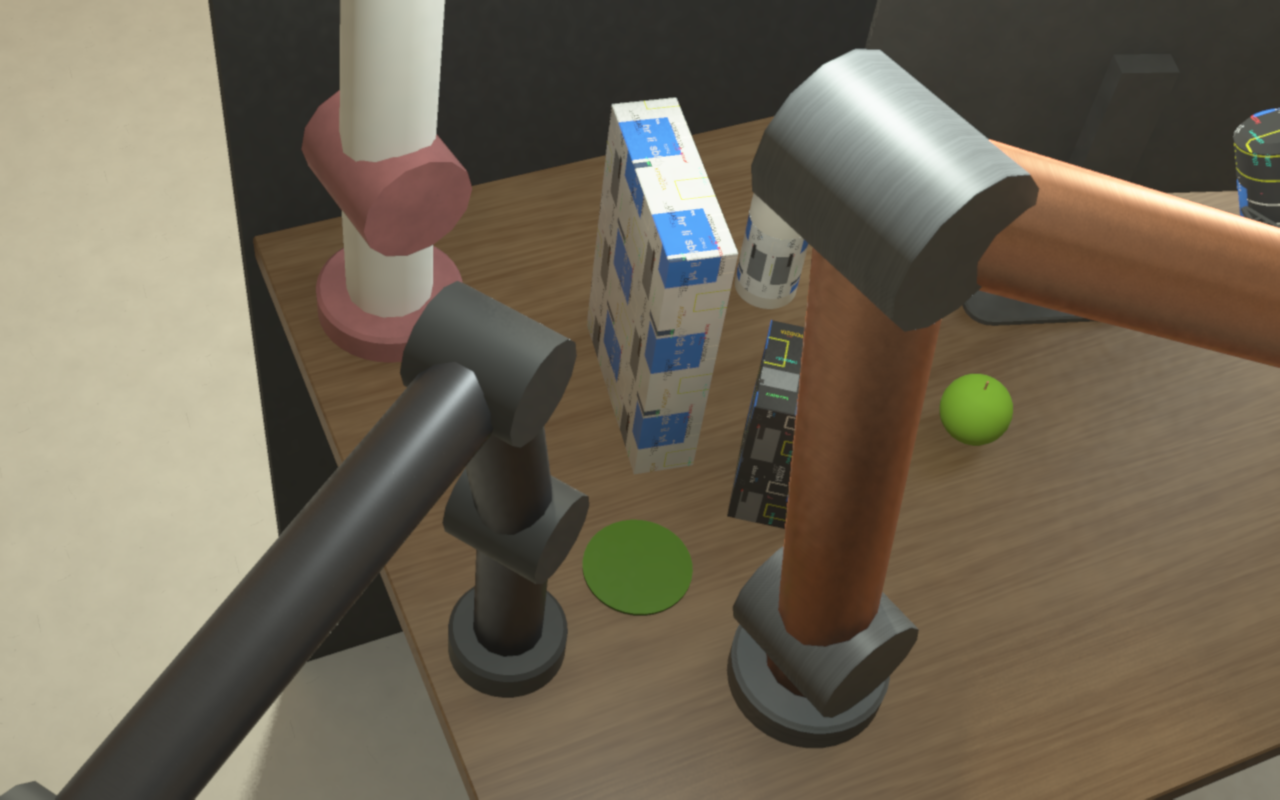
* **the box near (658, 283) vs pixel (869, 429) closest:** Pixel (869, 429).
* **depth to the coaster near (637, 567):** 1.42 m.
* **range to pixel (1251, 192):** 1.28 m.
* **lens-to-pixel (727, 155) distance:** 1.75 m.
